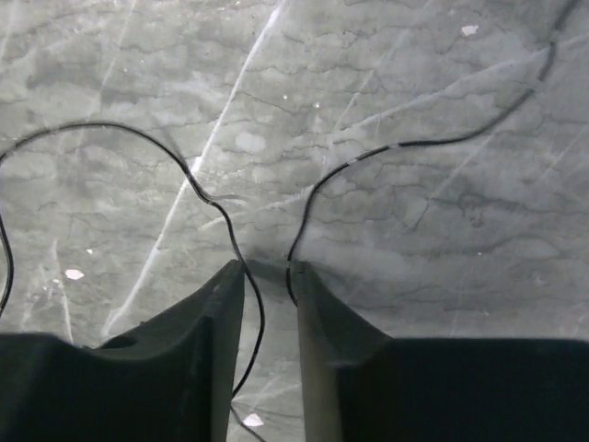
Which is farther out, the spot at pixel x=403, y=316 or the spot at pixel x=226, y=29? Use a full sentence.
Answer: Between the spot at pixel x=226, y=29 and the spot at pixel x=403, y=316, the one that lies farther from the camera is the spot at pixel x=403, y=316.
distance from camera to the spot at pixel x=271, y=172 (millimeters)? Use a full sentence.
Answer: The z-distance from the camera to the spot at pixel x=271, y=172 is 139 millimetres.
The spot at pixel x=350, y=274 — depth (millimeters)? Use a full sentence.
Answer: In camera coordinates, the spot at pixel x=350, y=274 has a depth of 151 millimetres.
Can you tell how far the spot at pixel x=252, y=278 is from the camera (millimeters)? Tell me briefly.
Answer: The depth of the spot at pixel x=252, y=278 is 156 millimetres.
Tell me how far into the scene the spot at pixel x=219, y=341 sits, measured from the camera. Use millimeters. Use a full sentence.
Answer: In camera coordinates, the spot at pixel x=219, y=341 has a depth of 93 millimetres.
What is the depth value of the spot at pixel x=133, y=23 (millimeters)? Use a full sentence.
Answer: From the viewpoint of this photo, the spot at pixel x=133, y=23 is 124 millimetres away.
